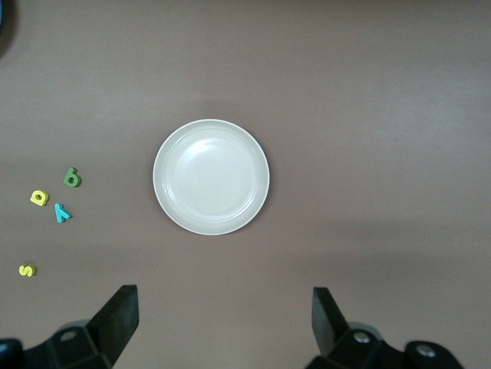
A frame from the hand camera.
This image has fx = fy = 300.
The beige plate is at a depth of 0.527 metres.
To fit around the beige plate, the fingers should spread 0.201 metres.
